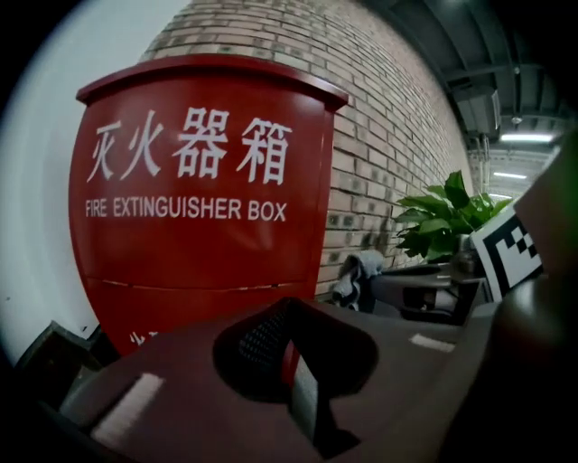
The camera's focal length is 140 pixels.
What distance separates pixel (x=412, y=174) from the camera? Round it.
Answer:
53 centimeters
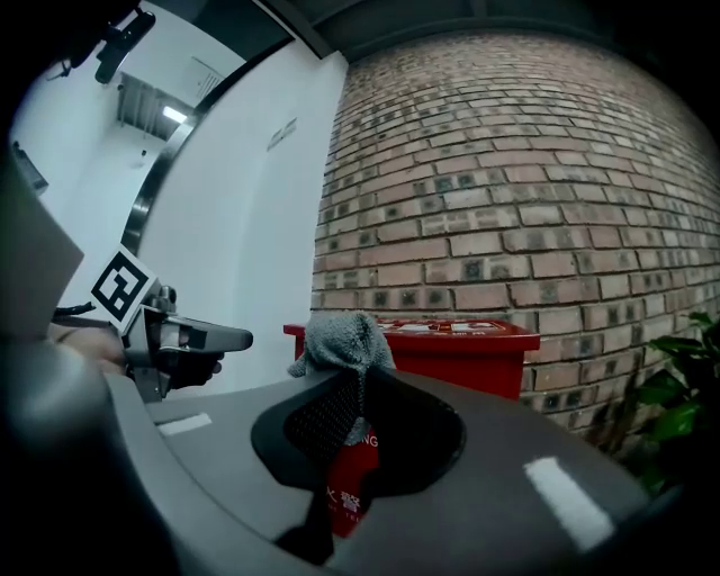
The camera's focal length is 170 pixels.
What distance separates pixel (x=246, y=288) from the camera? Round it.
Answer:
45 centimeters
